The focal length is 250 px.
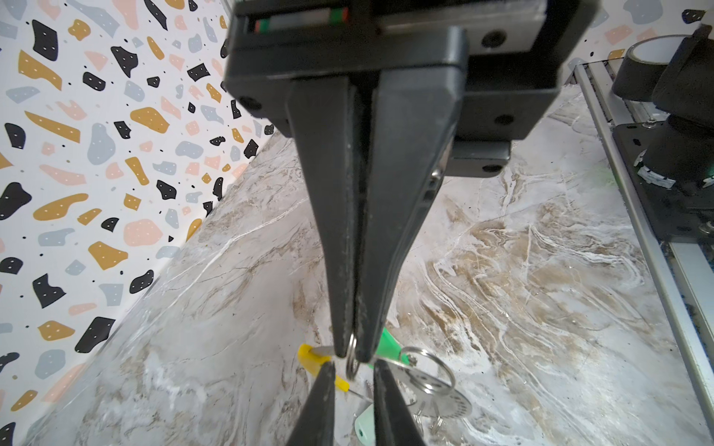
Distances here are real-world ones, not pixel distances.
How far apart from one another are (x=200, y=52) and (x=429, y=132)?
0.719m

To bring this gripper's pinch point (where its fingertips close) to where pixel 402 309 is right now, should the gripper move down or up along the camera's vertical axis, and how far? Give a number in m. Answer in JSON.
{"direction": "down", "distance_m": 0.034}

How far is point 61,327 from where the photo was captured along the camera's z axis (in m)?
0.394

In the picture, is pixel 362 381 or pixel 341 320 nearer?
pixel 341 320

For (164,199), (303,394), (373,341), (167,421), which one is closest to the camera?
(373,341)

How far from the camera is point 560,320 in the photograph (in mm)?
253

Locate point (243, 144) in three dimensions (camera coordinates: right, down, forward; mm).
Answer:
(-296, -231, 681)

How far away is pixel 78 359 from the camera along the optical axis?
0.413 m

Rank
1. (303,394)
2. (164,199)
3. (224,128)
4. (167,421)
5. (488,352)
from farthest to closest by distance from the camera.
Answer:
(224,128) → (164,199) → (167,421) → (303,394) → (488,352)

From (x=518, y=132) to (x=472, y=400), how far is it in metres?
0.238

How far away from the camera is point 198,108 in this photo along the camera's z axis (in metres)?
0.569

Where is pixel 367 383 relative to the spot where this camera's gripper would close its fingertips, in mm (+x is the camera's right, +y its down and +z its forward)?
(17, 98, 175)

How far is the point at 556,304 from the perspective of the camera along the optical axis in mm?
263

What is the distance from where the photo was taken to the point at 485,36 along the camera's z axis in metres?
0.066

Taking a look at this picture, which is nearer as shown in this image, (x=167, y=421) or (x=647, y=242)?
(x=647, y=242)

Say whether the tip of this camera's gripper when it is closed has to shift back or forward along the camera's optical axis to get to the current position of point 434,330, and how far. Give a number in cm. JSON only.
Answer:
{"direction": "forward", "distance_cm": 18.8}

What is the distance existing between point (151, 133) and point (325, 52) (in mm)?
593

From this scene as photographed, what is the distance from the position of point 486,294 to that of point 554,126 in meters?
0.326

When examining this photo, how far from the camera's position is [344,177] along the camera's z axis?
0.069 m

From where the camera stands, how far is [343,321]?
0.077 m

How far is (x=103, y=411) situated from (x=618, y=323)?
0.623 m

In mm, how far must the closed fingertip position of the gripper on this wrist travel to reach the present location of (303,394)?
225

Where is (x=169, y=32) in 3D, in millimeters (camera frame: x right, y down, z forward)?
(-371, -388, 507)

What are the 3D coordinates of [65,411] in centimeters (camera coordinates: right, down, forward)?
(-41.4, 23.7, 35.7)

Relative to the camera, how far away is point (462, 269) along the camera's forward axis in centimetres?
31.5

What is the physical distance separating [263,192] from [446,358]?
0.468m

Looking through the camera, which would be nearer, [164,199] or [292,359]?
[292,359]
